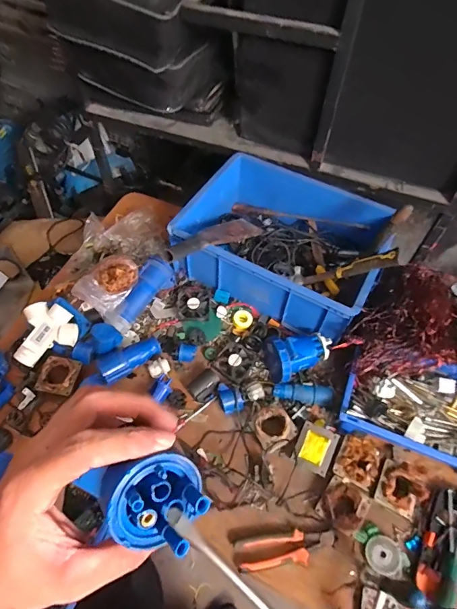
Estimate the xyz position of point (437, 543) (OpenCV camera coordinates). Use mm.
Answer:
(400, 458, 734)

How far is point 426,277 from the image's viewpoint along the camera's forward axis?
85.0cm

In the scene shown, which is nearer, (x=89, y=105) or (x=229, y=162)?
(x=229, y=162)

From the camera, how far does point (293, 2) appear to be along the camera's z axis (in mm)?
790

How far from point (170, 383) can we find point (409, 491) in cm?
54.6

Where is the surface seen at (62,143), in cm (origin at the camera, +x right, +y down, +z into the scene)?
(-70.0, -68.1, 161.9)

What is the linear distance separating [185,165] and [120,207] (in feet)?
3.273

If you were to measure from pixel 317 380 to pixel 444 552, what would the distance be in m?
0.393

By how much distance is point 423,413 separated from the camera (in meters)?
0.802

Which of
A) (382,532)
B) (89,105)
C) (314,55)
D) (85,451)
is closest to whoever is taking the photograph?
(85,451)

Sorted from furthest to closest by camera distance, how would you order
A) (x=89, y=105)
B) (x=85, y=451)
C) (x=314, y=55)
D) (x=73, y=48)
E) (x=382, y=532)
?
(x=89, y=105) → (x=73, y=48) → (x=314, y=55) → (x=382, y=532) → (x=85, y=451)

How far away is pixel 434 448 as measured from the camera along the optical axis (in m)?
0.780

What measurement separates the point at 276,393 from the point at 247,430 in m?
0.104

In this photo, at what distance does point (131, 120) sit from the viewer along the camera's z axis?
3.698ft

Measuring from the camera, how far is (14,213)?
1.601 metres

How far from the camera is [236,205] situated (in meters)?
1.224

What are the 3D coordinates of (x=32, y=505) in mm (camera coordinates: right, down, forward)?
(-98, 100, 191)

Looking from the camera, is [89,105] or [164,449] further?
[89,105]

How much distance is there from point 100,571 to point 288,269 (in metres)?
0.873

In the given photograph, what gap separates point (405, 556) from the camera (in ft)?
2.353

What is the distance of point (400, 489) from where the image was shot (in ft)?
2.570

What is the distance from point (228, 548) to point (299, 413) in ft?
0.963

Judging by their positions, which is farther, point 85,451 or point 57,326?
point 57,326
